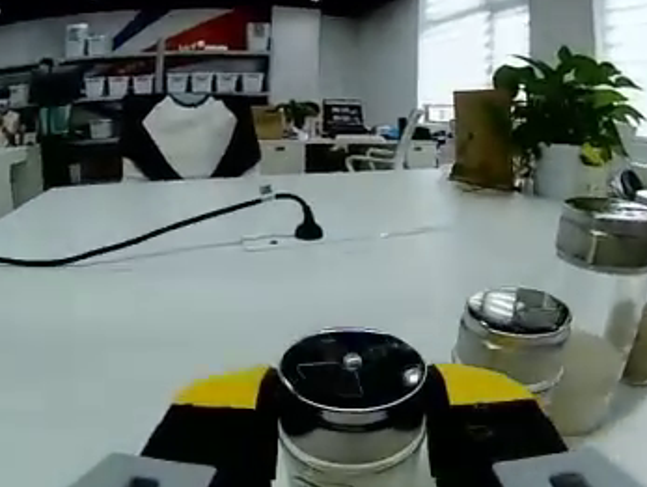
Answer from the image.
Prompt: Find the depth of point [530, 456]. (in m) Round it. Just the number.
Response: 0.06

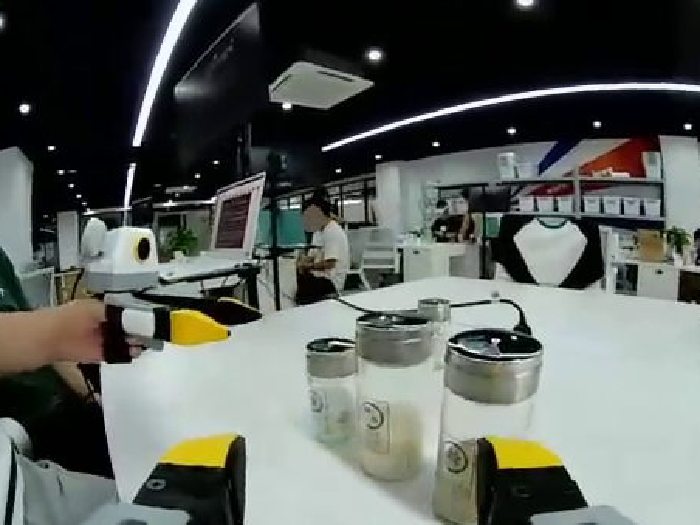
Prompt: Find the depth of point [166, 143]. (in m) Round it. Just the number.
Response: 4.48

